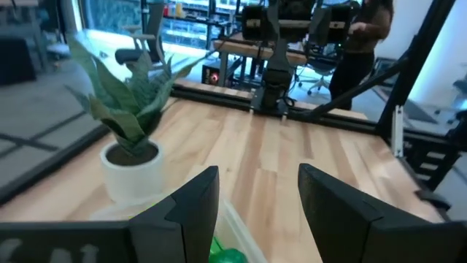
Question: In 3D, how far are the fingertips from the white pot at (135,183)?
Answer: About 30.7 cm straight-line.

